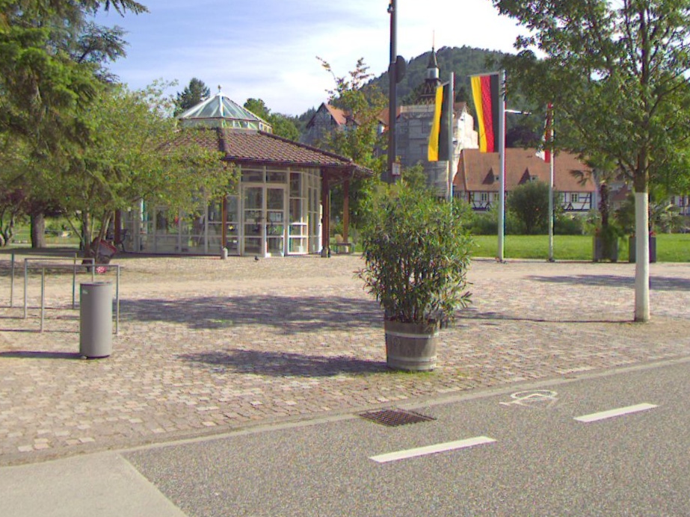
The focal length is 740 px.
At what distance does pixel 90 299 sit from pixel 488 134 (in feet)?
77.9

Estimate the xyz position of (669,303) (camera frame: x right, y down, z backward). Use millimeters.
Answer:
(5806, 758, -14203)

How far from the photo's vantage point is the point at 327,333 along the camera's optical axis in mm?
9840

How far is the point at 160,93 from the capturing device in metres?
18.6

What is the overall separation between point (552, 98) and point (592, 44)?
3.28ft

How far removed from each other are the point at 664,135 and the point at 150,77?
10778 mm

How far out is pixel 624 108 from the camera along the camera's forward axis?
11.3 m

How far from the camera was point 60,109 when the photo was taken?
7798 millimetres

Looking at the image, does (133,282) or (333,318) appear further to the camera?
(133,282)

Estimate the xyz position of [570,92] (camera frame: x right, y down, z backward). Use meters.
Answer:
(3.36, -2.43, -11.49)

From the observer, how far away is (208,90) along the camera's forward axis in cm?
2979

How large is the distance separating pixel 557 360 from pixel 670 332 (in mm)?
3233

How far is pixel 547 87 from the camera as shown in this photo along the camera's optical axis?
37.5 ft

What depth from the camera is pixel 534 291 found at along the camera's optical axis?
1558cm

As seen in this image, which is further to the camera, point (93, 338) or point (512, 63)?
point (512, 63)

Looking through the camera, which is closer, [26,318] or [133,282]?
[26,318]

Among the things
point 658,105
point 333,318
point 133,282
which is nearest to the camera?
point 333,318

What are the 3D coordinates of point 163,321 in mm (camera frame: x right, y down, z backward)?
(-2512, 839, -10004)

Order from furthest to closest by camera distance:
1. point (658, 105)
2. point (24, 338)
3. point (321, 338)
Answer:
point (658, 105) → point (321, 338) → point (24, 338)

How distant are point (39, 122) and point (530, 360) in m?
6.04

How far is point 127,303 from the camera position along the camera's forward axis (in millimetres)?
11499

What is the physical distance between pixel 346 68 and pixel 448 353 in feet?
101

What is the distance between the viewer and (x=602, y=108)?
1105cm
